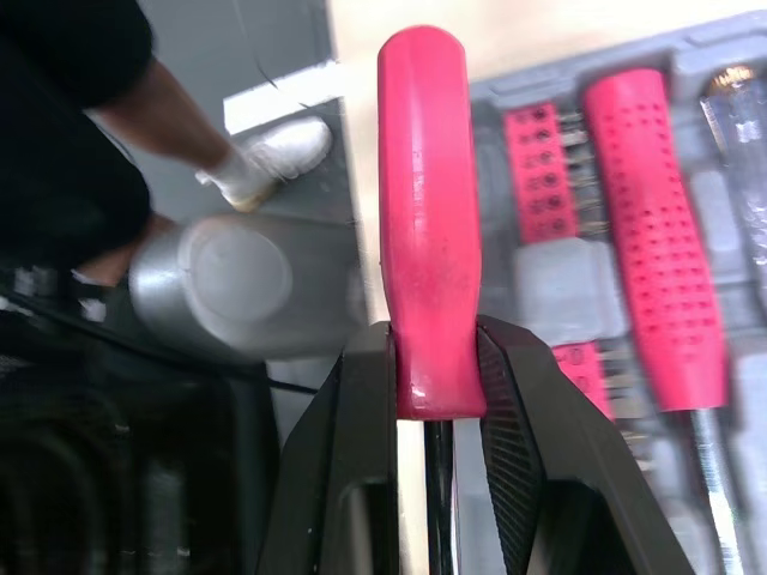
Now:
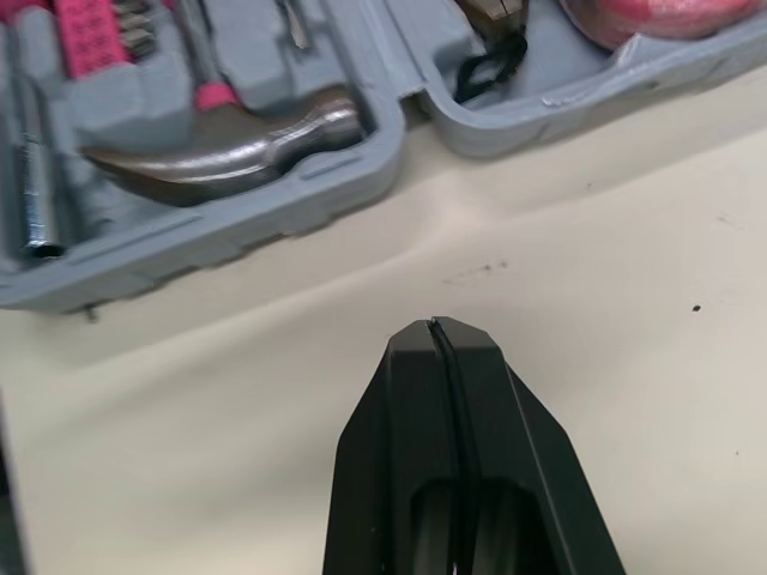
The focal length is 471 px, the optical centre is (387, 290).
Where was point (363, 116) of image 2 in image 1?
out of view
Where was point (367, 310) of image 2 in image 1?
out of view
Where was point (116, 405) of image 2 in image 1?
out of view
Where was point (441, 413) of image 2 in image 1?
on the gripper
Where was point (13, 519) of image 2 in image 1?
out of view
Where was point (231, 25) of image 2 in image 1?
out of view
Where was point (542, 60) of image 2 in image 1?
out of view
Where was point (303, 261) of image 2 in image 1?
out of view
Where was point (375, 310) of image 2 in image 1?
out of view
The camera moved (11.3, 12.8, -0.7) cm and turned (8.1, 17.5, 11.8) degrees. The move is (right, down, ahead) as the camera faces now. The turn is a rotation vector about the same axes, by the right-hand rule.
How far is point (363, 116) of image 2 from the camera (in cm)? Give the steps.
Match in image 1: out of view, so can't triangulate
Depth ≈ 12.9 cm
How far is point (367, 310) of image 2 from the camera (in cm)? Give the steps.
Match in image 1: out of view, so can't triangulate
Depth ≈ 12.7 cm
